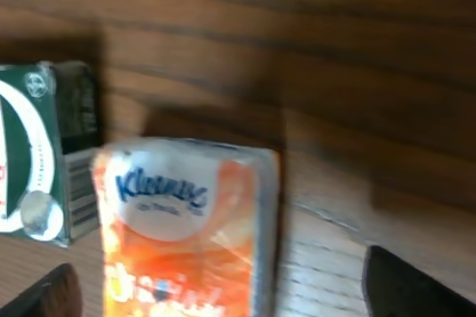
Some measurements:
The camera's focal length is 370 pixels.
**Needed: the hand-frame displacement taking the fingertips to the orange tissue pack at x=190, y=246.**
Left: 0.01 metres, up: 0.01 metres, forward: 0.01 metres

